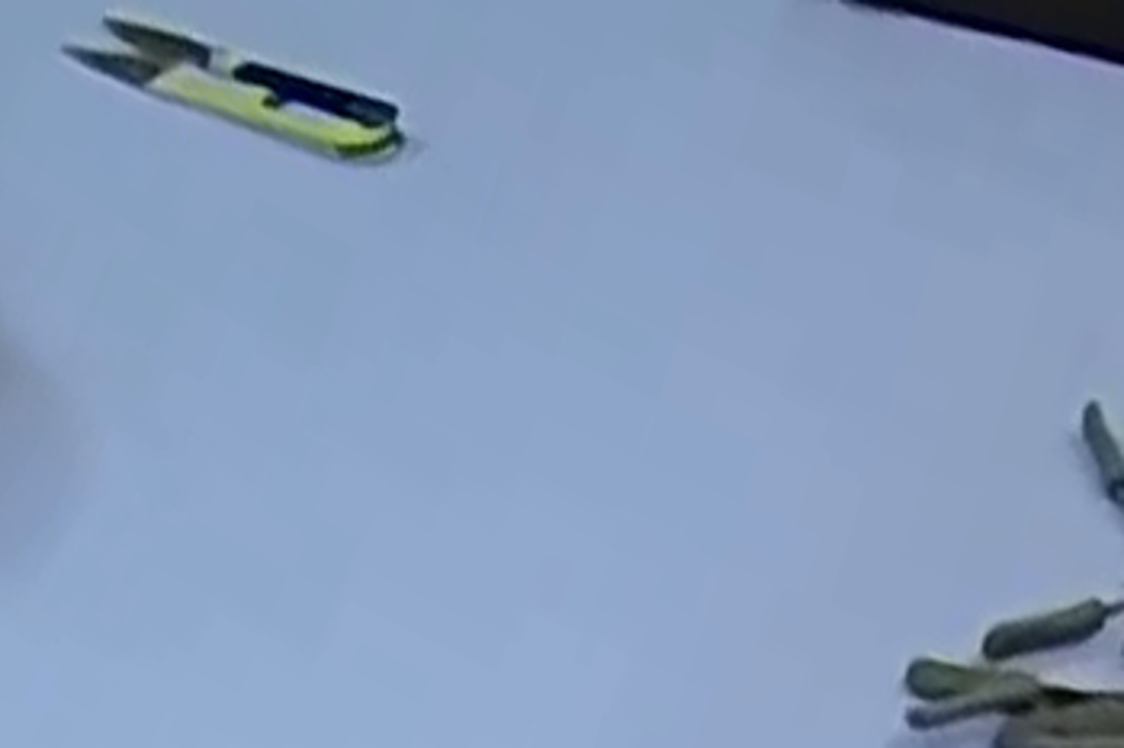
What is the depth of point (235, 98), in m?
0.634
